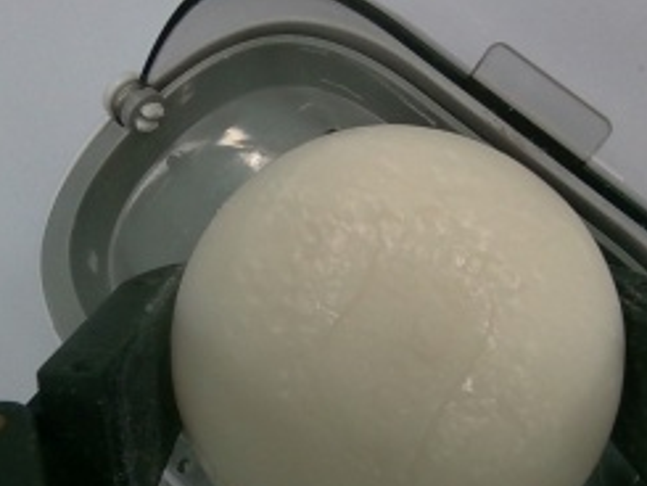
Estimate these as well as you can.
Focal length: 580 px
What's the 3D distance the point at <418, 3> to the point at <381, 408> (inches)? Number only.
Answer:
5.0
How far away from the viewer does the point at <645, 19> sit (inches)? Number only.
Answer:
5.9
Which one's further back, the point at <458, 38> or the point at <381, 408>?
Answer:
point at <458, 38>
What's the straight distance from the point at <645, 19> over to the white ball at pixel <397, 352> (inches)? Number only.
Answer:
5.2
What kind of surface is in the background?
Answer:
A plain, pale surface
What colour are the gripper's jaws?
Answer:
The gripper's jaws are a dark, blackish green.
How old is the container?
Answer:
Can't tell from the photo
